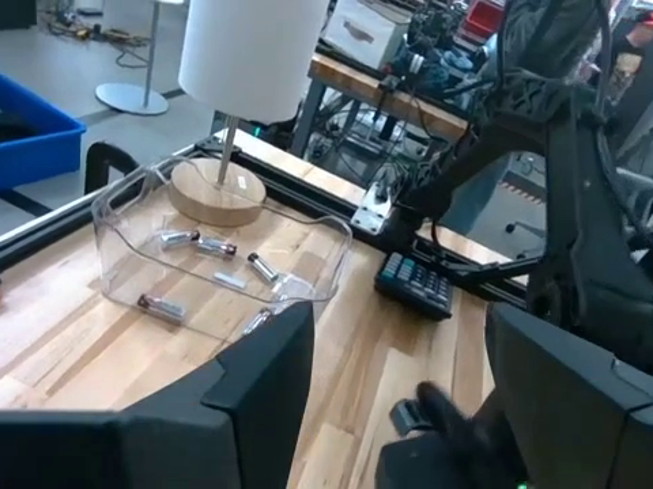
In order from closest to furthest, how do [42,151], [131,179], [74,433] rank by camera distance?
[74,433] → [131,179] → [42,151]

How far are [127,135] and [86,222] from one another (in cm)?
229.3

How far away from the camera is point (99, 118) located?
2674 millimetres

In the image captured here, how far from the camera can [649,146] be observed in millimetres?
2764

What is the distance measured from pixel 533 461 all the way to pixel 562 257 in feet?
0.75

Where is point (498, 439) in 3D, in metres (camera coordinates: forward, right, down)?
(0.282, 0.115, 0.130)

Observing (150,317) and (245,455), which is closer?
(245,455)

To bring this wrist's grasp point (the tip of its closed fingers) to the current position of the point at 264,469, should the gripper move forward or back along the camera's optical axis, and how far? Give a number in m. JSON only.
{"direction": "back", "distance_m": 0.036}

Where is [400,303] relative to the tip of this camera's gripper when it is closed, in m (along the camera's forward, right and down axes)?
(0.535, 0.090, 0.067)

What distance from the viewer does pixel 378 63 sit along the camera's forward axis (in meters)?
1.77

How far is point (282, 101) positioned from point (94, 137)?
2288 mm

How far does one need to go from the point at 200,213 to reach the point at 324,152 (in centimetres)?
217.2

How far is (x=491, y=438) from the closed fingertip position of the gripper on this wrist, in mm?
230

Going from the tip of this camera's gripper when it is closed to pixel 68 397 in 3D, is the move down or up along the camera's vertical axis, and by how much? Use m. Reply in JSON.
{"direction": "down", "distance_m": 0.112}

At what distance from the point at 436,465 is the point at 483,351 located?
351mm

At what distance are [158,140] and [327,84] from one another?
1.33 metres

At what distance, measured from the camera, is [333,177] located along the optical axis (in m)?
0.89

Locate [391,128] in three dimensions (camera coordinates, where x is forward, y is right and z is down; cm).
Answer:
(308.2, 45.9, -81.8)

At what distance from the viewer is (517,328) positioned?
0.09 metres

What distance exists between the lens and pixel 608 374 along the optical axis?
0.07 meters

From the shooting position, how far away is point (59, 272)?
0.50m

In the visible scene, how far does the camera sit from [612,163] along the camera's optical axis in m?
0.31

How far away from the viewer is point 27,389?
15.51 inches

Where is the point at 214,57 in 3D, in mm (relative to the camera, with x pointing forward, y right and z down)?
(530, -130, -219)

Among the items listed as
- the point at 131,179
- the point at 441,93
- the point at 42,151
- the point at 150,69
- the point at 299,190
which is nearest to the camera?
the point at 131,179

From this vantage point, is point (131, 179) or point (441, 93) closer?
point (131, 179)

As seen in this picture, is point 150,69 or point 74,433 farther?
point 150,69
